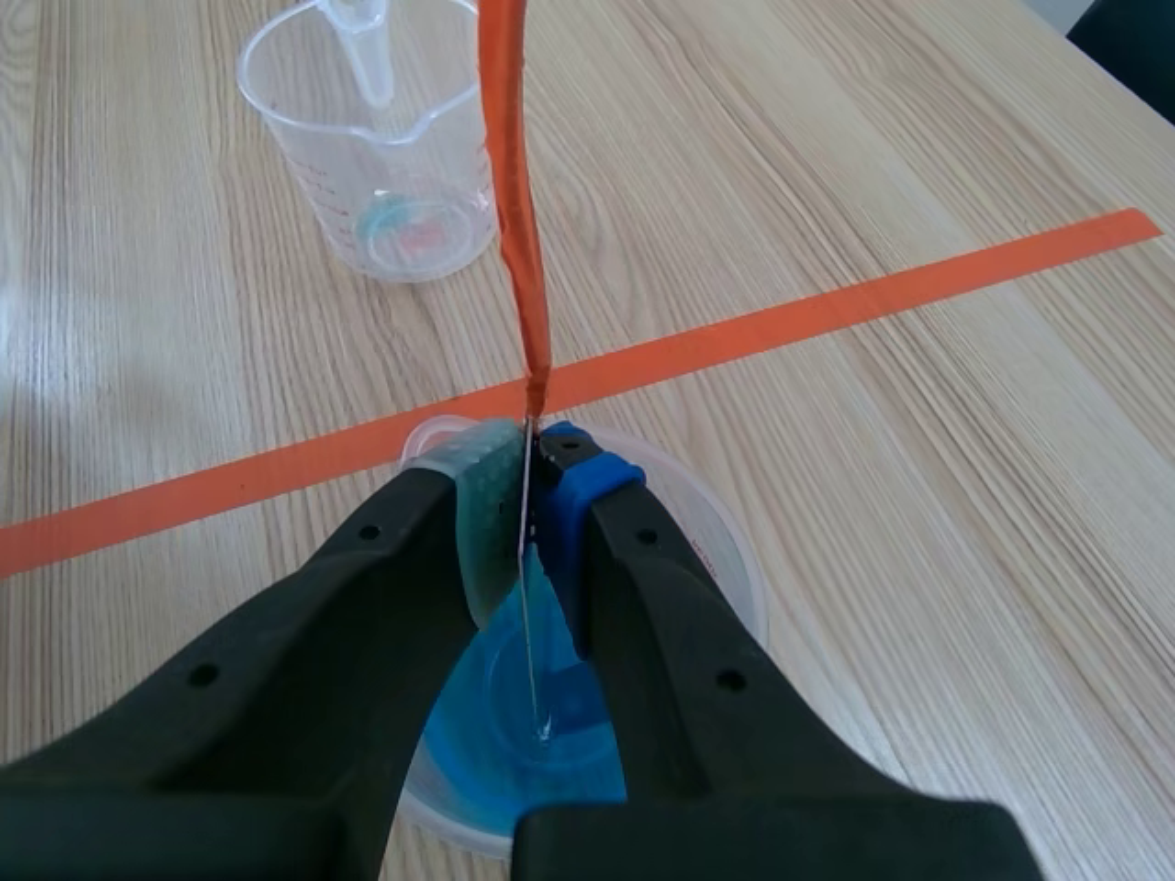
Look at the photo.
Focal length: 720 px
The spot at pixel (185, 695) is 176 mm above the table.
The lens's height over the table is 240 mm.
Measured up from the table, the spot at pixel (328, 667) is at 164 mm.
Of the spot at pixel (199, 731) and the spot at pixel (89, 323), the spot at pixel (89, 323) is lower.
